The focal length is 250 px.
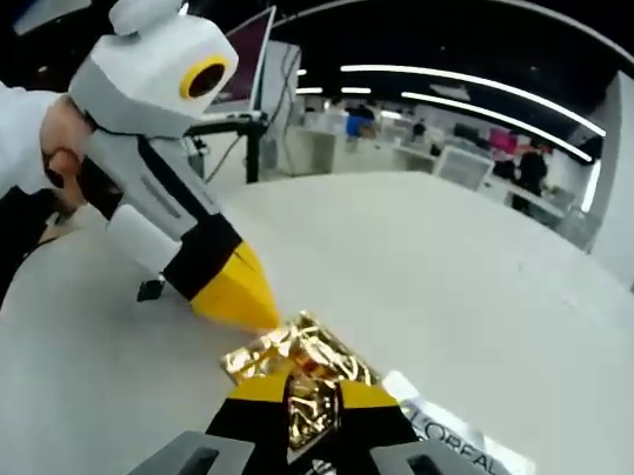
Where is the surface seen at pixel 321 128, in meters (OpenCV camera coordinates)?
(0.065, -1.382, 2.945)

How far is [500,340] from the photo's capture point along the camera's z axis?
5.82 inches

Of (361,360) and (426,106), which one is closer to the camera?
(361,360)

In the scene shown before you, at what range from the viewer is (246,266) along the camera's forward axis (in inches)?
4.76

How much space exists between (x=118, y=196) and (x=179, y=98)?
53mm

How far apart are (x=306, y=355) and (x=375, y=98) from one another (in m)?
4.80

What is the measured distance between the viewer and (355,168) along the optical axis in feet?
8.19

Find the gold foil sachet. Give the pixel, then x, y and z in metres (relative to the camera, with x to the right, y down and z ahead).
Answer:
(286, 359), at (-0.017, 0.067, 0.125)

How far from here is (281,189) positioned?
425 mm

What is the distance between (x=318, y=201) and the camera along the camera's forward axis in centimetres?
38.5

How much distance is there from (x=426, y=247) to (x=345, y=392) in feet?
0.77

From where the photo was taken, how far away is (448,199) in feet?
1.81

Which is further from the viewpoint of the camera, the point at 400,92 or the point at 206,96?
the point at 400,92

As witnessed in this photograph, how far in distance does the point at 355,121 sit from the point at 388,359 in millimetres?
2806

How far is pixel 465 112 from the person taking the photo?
3.36m

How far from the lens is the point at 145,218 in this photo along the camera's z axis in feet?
0.26

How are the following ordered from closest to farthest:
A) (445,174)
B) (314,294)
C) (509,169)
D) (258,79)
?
(314,294), (258,79), (445,174), (509,169)

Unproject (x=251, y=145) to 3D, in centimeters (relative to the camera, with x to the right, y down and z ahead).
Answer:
(-17.1, -24.7, 61.2)
